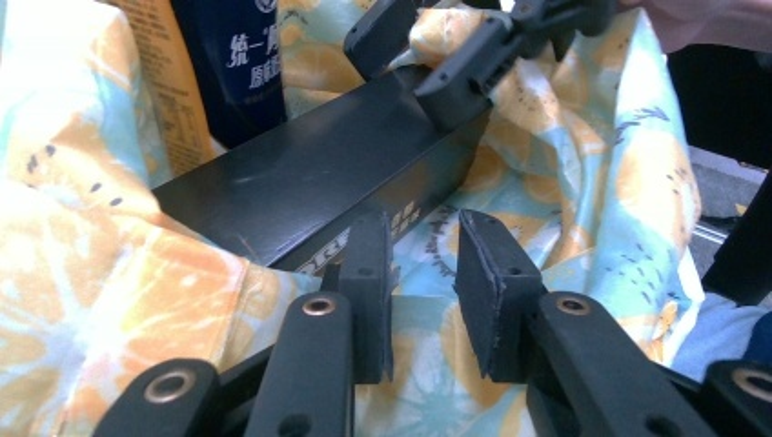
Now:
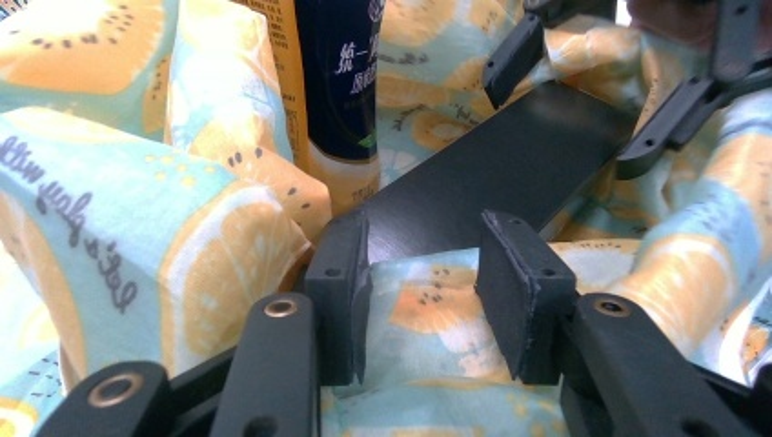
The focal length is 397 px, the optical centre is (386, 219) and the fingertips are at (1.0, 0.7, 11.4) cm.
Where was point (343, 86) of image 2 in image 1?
[240, 80]
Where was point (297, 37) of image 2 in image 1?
[178, 28]
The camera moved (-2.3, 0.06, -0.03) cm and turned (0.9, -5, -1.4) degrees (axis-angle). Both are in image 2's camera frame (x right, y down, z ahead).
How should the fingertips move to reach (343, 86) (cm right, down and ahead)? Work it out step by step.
Same point in image 1: (240, 80)
Lens distortion: small
Without the rotation = (240, 80) rotated by (-0.9, 5, 1.4) degrees = (282, 88)
Shift in x = 282 - 343 = -61 px
Pixels from centre = 282 - 386 = -104 px
Depth = (focal length * move right - pixels from centre * move ahead) / shift = (397 * (-2.3) - (-104) * (-0.03)) / (-61) = (-913.1 - 3.12) / (-61) = -916.22 / (-61) = 15.0 cm
Right of the camera = (x - centre x) * depth / focal length = (343 - 386) * 15.0 / 397 = -1.6 cm
Down from the camera = (y - centre y) * depth / focal length = (86 - 219) * 15.0 / 397 = -5.0 cm
Offset = (right, down, depth) - fingertips = (-1.6, -5.0, 15.0) - (1.0, 0.7, 11.4) = (-2.6, -5.7, 3.6) cm
Between the fingers? no
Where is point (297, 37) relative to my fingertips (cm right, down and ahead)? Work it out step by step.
Same point in image 1: (178, 28)
Lens distortion: small
Without the rotation = (178, 28) rotated by (-0.9, 5, 1.4) degrees = (226, 39)
Shift in x = 226 - 297 = -71 px
Pixels from centre = 226 - 386 = -160 px
Depth = (focal length * move right - pixels from centre * move ahead) / shift = (397 * (-2.3) - (-160) * (-0.03)) / (-71) = (-913.1 - 4.8) / (-71) = -917.9 / (-71) = 12.9 cm
Right of the camera = (x - centre x) * depth / focal length = (297 - 386) * 12.9 / 397 = -2.9 cm
Down from the camera = (y - centre y) * depth / focal length = (37 - 219) * 12.9 / 397 = -5.9 cm
Offset = (right, down, depth) - fingertips = (-2.9, -5.9, 12.9) - (1.0, 0.7, 11.4) = (-3.9, -6.6, 1.5) cm
Between the fingers? no
